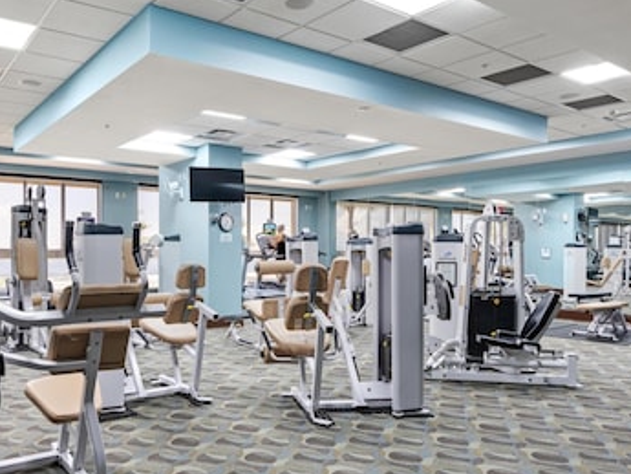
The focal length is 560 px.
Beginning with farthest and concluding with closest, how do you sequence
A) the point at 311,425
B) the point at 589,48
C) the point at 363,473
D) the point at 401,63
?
the point at 401,63 > the point at 589,48 > the point at 311,425 > the point at 363,473

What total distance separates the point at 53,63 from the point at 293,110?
275 centimetres

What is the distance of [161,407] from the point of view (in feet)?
13.9

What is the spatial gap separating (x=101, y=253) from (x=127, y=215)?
8.88m

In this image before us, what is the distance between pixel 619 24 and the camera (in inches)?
182

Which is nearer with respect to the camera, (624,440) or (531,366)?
(624,440)

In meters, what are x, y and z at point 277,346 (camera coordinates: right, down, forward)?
(-0.32, 0.85, 4.31)

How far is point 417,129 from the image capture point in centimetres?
795

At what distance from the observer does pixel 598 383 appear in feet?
19.3

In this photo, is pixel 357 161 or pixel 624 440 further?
pixel 357 161

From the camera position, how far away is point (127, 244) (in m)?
6.56

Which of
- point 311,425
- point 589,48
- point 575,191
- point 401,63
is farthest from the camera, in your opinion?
point 575,191

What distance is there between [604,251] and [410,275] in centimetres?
1428

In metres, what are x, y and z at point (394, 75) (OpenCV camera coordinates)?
(0.84, -1.84, 6.76)

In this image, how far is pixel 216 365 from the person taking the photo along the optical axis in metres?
5.88

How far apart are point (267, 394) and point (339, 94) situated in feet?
10.6

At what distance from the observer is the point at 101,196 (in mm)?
12025

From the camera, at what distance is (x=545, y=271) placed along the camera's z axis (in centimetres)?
1515

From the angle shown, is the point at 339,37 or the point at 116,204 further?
the point at 116,204

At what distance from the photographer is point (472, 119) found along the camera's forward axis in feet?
25.5

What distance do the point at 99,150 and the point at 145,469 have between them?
22.9 ft

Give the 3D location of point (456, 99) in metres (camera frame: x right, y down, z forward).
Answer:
(1.69, -1.71, 7.55)

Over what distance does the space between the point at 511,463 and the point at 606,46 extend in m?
3.45
